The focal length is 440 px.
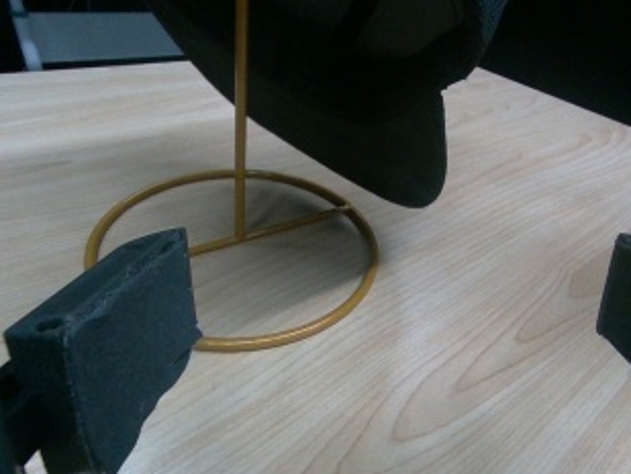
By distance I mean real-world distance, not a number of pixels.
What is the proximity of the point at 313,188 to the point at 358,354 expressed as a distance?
0.140 metres

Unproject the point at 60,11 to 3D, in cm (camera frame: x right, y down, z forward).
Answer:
(-82.8, -73.8, 150.6)

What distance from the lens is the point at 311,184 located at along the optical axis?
31.1 cm

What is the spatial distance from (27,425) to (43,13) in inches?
68.93

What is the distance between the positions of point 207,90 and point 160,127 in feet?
0.332

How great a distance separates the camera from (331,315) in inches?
8.40

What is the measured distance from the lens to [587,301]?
24.1 centimetres

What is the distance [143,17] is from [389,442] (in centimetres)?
177.8

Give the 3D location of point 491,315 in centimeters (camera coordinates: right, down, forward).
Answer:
(9.3, 4.2, 22.6)

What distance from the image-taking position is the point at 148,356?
0.078 metres

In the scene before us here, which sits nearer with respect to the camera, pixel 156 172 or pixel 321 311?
pixel 321 311

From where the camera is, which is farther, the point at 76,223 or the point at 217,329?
the point at 76,223

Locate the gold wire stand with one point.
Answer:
(241, 231)

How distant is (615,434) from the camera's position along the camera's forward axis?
17.5cm

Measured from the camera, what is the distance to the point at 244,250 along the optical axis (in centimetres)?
25.4

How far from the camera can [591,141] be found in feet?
1.480

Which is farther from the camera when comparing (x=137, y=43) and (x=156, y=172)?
(x=137, y=43)

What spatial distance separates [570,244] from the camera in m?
0.288
